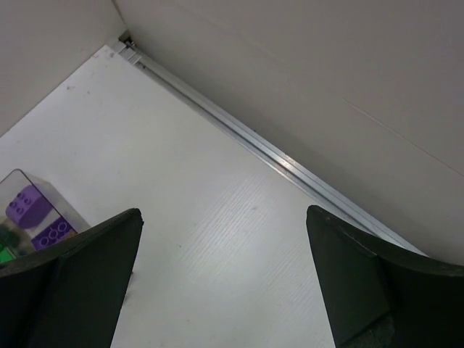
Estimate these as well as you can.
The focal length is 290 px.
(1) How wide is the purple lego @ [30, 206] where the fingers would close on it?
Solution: around 5.2 cm
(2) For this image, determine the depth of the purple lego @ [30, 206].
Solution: around 41.4 cm
